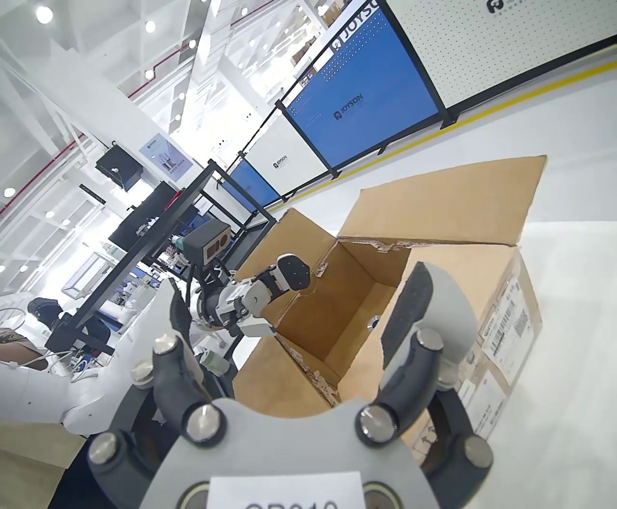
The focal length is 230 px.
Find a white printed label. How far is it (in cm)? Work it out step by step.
Pixel: (320, 490)
Edge pixels: (209, 490), (362, 490)
Apparent size = 362 - 209 = 153 px
Actual size ≈ 3.1 cm
Depth = focal length × actual size / apparent size = 230 × 3.1 / 153 = 4.7 cm
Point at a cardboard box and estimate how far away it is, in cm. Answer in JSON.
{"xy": [459, 220], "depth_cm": 27.5}
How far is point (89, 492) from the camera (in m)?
0.551
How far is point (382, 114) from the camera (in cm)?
224.8
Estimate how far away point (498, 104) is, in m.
1.601
